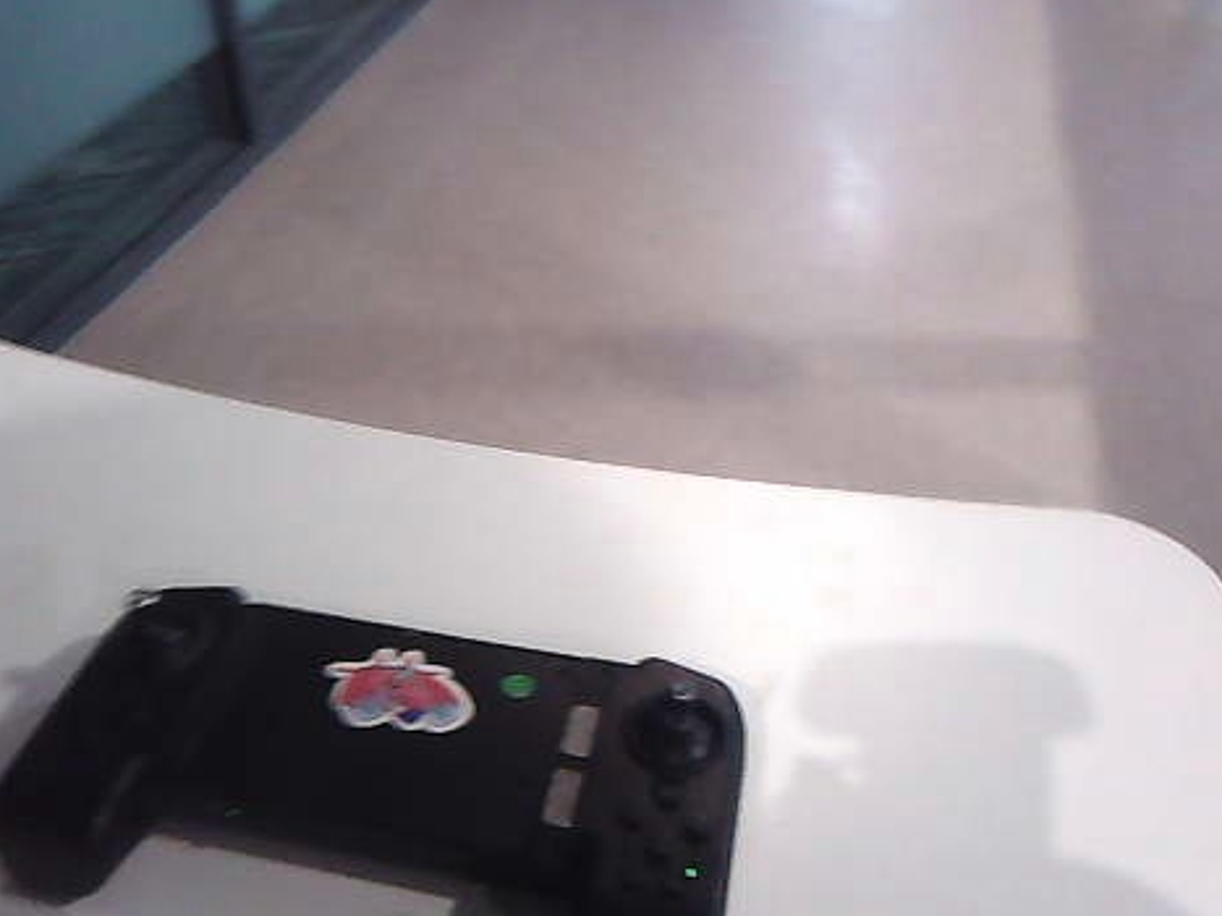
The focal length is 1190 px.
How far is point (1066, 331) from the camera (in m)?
1.929
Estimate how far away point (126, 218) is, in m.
2.147
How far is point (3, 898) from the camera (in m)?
0.366
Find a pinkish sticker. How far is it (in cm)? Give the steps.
Location: (388, 689)
Edge pixels: (331, 690), (467, 690)
Size in the image = 467 - 331 = 136 px
Real size ≈ 4.5 cm
Depth = focal length · real size / size in the image = 1190 · 4.5 / 136 = 39.4 cm
